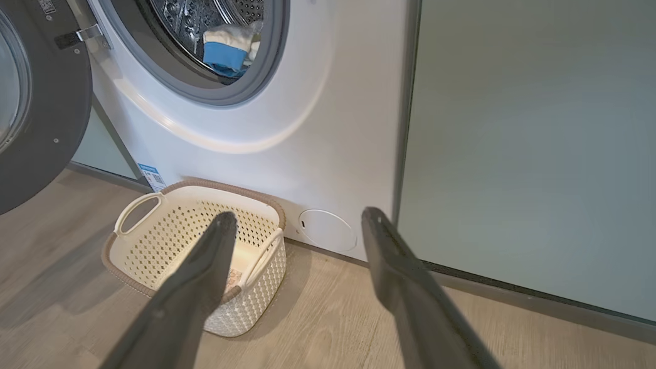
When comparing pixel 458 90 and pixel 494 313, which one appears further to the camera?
pixel 494 313

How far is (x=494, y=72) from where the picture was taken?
0.29 meters

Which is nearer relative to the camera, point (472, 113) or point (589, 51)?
point (589, 51)

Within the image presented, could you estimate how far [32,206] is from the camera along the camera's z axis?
2.818 ft

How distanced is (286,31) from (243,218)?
1.246 ft

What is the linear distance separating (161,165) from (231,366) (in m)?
0.43

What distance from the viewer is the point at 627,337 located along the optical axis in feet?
1.57

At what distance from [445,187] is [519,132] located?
0.343 feet

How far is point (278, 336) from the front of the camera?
507 mm

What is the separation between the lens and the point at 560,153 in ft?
1.03

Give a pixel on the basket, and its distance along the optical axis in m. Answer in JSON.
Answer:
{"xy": [175, 239], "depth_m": 0.633}

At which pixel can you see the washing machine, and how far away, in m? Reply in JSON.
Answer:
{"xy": [338, 112], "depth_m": 0.377}

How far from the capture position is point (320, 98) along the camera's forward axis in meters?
0.38

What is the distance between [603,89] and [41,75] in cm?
68.5

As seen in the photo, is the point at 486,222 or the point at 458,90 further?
the point at 486,222

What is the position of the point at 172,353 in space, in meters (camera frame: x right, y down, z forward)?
(-0.033, 0.036, 0.061)

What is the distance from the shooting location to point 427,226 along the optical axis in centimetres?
45.2

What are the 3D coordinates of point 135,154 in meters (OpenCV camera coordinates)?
(-0.441, -0.069, 0.663)

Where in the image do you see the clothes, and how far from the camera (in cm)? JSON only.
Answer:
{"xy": [229, 48], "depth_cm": 47.5}

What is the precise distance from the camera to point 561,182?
0.34m

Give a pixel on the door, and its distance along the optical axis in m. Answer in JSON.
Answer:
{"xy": [57, 112], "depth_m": 0.446}
